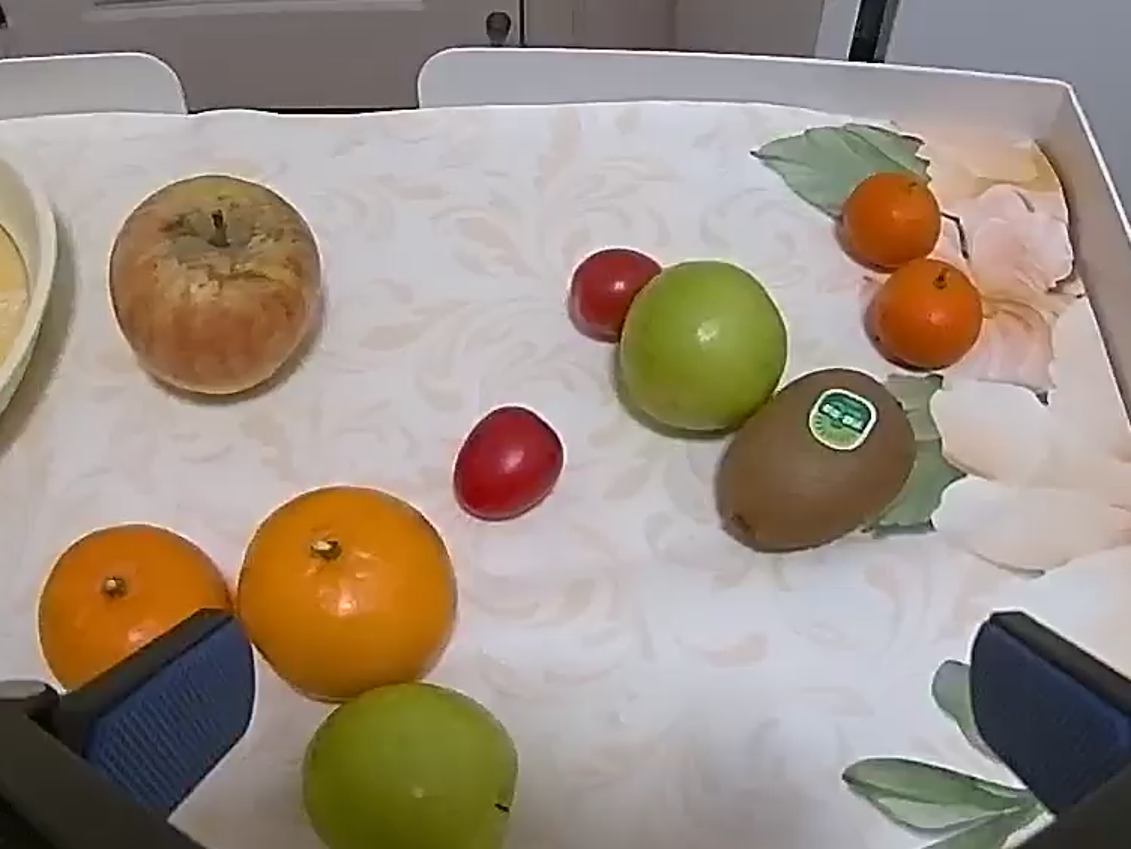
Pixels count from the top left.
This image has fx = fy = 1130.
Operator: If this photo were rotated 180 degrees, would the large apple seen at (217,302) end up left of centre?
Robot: no
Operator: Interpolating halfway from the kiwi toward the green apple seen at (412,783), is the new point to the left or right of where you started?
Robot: left
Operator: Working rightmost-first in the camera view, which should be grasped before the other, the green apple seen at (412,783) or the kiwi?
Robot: the kiwi
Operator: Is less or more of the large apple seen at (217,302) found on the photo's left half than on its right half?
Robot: more
